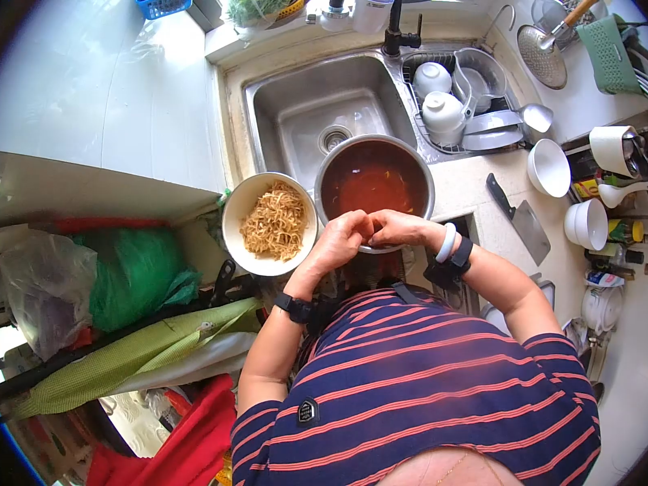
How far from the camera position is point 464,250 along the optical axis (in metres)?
0.346

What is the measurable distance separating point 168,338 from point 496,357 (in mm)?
480

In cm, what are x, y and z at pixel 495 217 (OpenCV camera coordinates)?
(40.5, -6.0, 48.7)

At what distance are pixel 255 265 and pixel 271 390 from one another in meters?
0.266

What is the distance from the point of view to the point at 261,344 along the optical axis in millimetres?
345

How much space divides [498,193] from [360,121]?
484 mm

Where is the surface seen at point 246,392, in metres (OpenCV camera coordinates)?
(-0.115, 0.218, 0.303)

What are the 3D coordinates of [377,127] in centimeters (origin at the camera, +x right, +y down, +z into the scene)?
(16.8, -36.8, 71.5)

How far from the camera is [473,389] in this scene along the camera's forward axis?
6.50 inches

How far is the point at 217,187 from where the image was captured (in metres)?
0.483

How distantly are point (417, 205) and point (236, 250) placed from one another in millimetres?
386

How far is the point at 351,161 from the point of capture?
47.3 cm

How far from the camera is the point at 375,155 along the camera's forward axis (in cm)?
46.6

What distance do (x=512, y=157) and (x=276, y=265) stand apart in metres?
0.632

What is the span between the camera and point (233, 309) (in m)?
0.532

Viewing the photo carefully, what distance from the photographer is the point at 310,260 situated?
379 millimetres

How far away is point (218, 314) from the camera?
0.490 m

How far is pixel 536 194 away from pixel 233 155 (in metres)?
0.772
